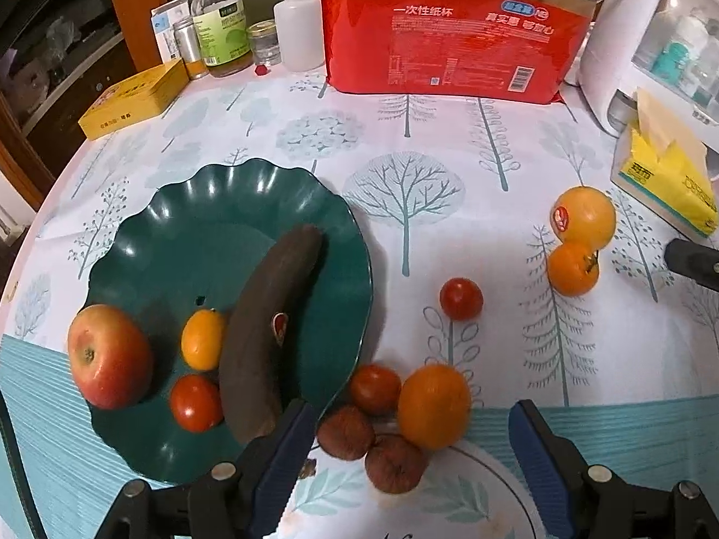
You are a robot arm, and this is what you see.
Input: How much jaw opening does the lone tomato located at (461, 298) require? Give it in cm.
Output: 2.8 cm
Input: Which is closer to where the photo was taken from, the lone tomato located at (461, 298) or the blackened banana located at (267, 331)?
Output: The blackened banana
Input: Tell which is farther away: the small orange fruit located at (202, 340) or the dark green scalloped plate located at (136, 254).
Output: The dark green scalloped plate
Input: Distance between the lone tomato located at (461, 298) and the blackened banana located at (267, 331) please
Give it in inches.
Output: 4.5 in
